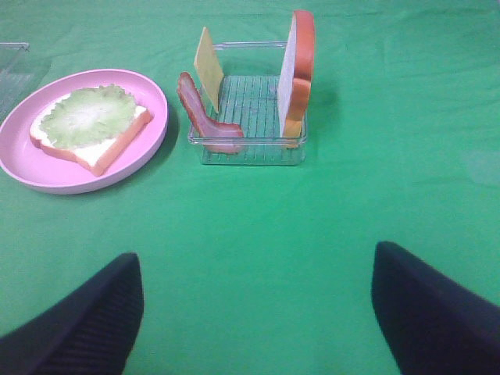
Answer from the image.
**If the goal is to get the plate @ 45,173 nearer the photo's vertical midline, should I tap its left or right side?
Options: right | left**
left

**With col = int(2 * x / width), which index would the plate @ 45,173 get, column 1 or column 0?
Options: column 1 | column 0**
column 0

